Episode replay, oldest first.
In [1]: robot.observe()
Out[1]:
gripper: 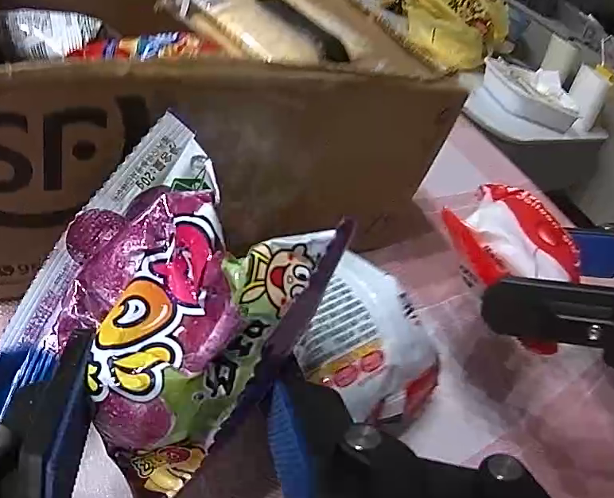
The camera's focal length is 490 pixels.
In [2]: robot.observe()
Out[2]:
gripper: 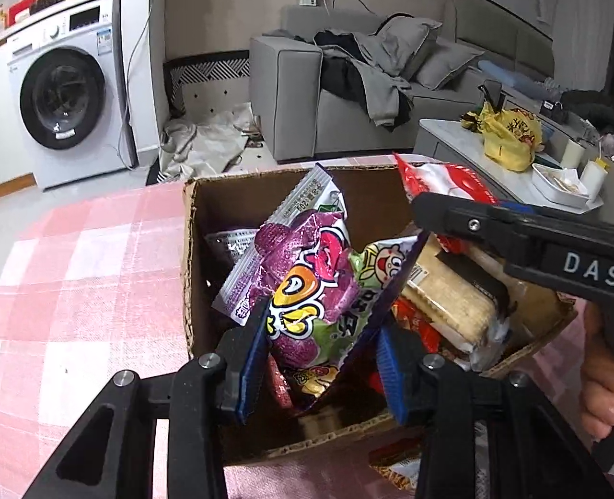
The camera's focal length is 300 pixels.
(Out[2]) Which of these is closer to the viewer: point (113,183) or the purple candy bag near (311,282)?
purple candy bag near (311,282)
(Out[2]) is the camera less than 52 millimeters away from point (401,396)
Nope
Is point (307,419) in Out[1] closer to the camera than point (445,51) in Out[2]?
Yep
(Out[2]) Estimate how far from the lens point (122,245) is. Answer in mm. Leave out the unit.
276
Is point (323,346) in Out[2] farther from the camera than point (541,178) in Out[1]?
Nope
